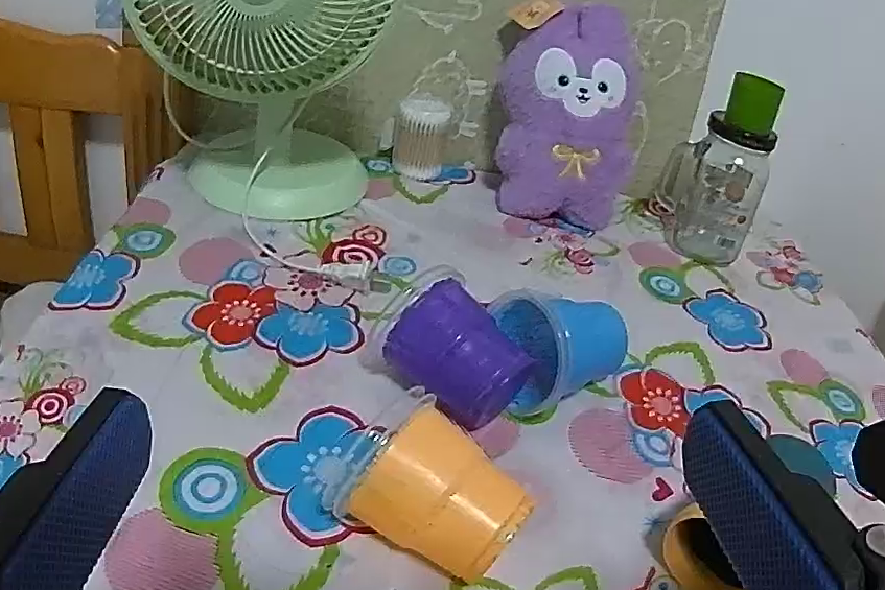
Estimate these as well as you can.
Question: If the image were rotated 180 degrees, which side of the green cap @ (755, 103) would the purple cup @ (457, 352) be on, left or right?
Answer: Right.

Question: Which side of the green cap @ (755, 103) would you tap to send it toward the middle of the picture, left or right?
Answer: Right.

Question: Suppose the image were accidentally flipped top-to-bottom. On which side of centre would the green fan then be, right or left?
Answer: Left.

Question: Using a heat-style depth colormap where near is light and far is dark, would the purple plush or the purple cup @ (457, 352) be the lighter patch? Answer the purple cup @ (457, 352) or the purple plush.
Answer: The purple cup.

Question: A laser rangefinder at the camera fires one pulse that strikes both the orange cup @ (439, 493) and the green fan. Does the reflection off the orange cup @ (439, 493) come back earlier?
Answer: Yes.

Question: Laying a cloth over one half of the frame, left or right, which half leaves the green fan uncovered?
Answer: Right.

